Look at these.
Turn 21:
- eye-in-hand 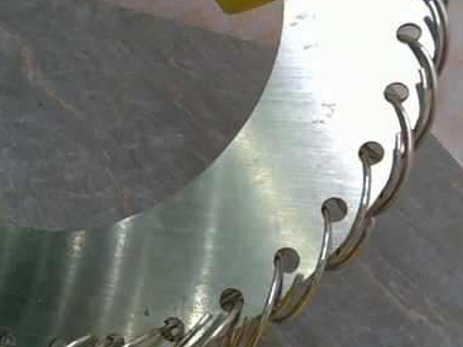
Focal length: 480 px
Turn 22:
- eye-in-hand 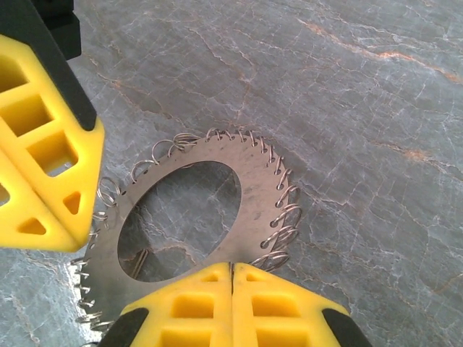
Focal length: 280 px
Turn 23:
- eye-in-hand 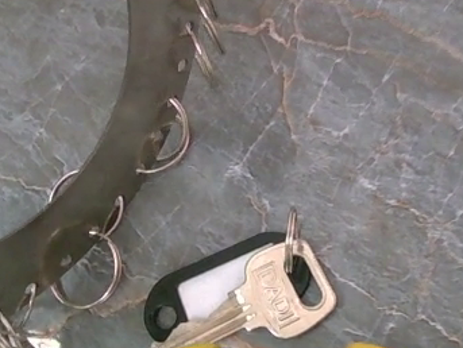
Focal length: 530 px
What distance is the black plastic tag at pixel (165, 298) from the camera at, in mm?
152 mm or so.
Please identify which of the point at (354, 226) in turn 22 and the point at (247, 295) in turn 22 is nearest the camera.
Going with the point at (247, 295) in turn 22.
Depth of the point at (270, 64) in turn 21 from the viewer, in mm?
About 678 mm.
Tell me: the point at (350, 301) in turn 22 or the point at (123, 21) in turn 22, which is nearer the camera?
Closer: the point at (350, 301) in turn 22
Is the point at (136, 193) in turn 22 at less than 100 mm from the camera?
no
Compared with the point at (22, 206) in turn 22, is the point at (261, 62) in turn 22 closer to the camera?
no
